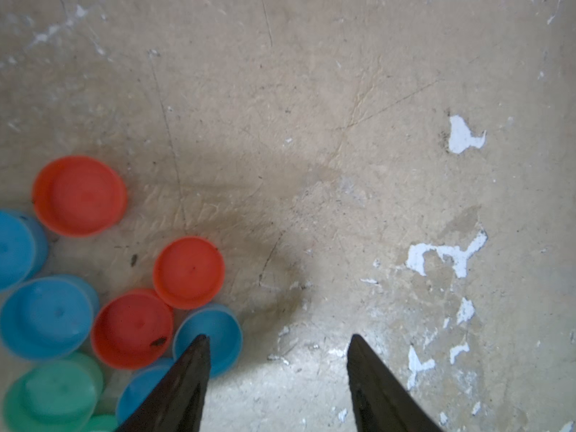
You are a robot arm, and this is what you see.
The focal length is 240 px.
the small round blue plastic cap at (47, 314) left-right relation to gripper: Left.
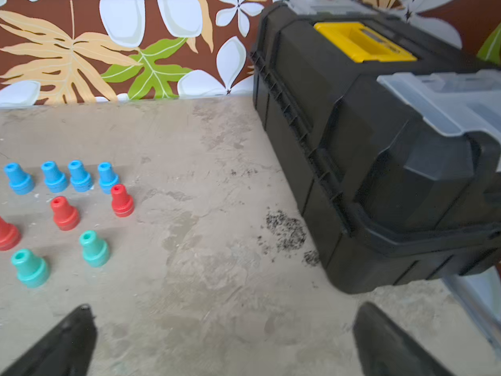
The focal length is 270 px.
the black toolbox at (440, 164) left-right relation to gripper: Right.
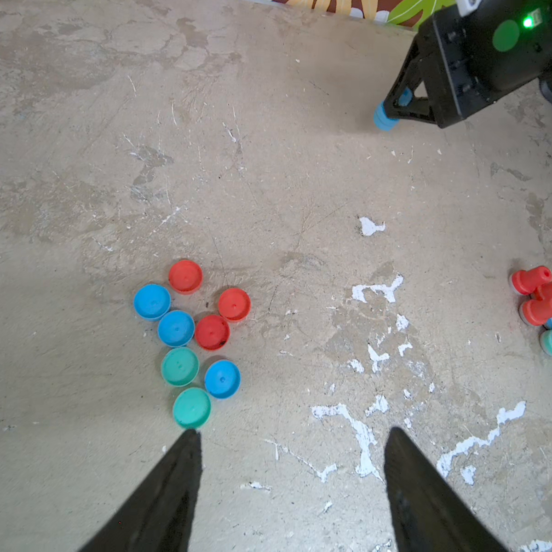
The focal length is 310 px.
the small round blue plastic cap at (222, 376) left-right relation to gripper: Left.
